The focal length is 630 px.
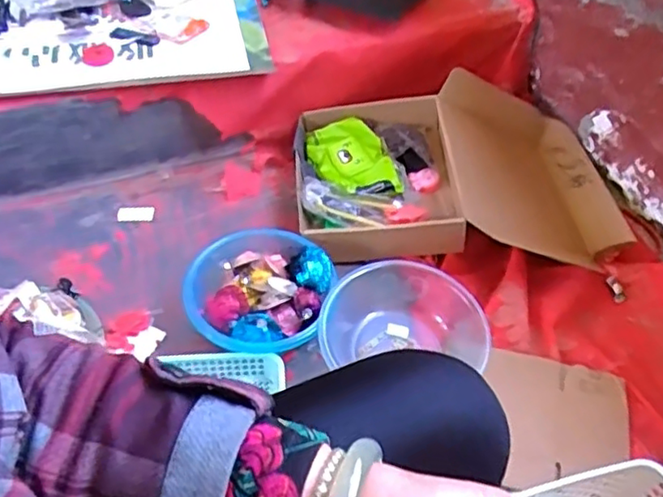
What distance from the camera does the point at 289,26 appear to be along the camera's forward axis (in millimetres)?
1167

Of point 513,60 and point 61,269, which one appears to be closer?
point 61,269

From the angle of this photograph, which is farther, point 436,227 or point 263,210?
point 263,210

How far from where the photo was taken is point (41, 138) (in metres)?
1.075

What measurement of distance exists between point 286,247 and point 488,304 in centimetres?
33.1

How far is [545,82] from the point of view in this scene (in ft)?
4.230

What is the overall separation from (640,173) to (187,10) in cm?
88.8

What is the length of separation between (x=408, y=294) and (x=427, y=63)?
0.505m

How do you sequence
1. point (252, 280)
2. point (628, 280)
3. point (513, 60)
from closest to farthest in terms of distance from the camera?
1. point (252, 280)
2. point (628, 280)
3. point (513, 60)

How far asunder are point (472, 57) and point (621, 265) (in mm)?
500

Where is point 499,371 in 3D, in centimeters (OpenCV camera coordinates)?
(25.0, 18.3, 93.6)

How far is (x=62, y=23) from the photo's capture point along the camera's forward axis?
46.56 inches

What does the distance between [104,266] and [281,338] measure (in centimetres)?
38.2

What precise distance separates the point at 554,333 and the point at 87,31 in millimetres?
989

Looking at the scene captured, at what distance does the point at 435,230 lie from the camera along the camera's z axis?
1015mm

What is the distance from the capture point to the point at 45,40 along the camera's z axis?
112.7cm

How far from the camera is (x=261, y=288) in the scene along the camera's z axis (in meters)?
0.954

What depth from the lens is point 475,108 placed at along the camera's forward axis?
1.213 meters

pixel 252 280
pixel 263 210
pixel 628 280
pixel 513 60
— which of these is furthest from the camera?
pixel 513 60

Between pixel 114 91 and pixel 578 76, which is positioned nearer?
pixel 114 91

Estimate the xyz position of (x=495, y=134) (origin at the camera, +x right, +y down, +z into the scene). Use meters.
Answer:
(0.318, -0.221, 1.218)

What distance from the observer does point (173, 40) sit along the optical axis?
3.713 feet

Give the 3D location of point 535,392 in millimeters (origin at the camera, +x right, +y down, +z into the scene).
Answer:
(297, 210, 918)
